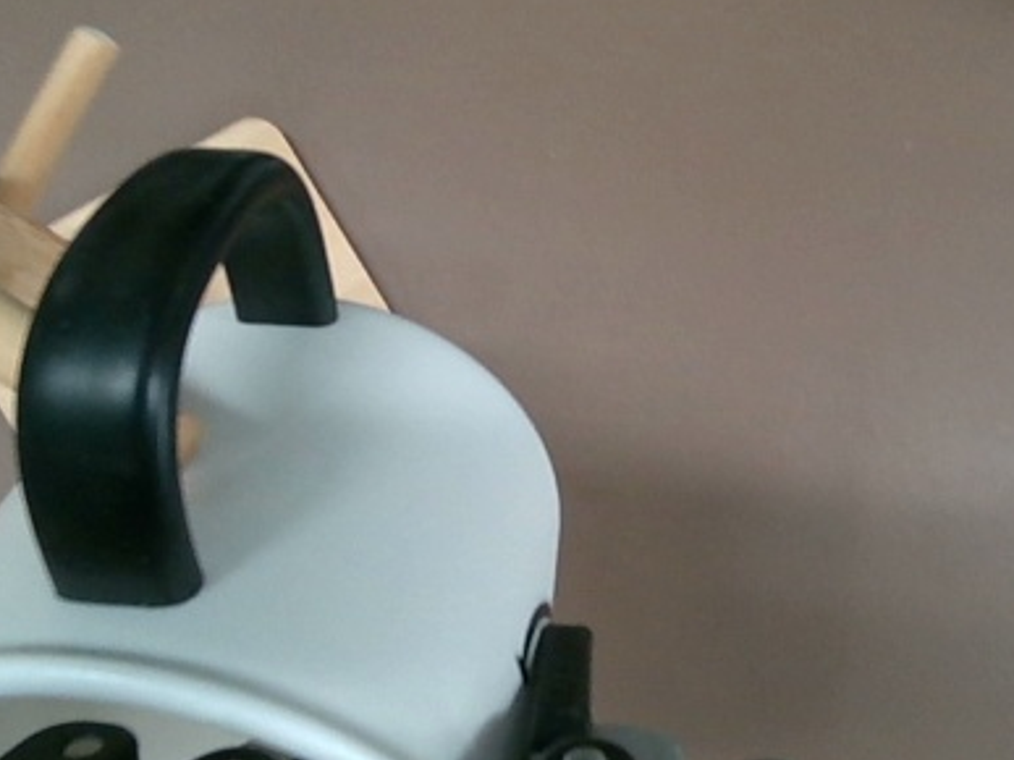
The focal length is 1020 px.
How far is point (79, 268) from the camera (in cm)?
10.6
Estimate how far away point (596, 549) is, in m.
0.46
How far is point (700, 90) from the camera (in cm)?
49.2
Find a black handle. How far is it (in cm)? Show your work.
Pixel: (200, 208)
Edges: (52, 580), (264, 155)
Size in the image = sqrt((264 - 52)**2 + (580 - 155)**2) = 475 px
Actual size ~ 5.4 cm
Distance = focal length * actual size / size in the image = 1020 * 5.4 / 475 = 11.6 cm
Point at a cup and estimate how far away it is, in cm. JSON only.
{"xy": [323, 601], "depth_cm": 11.9}
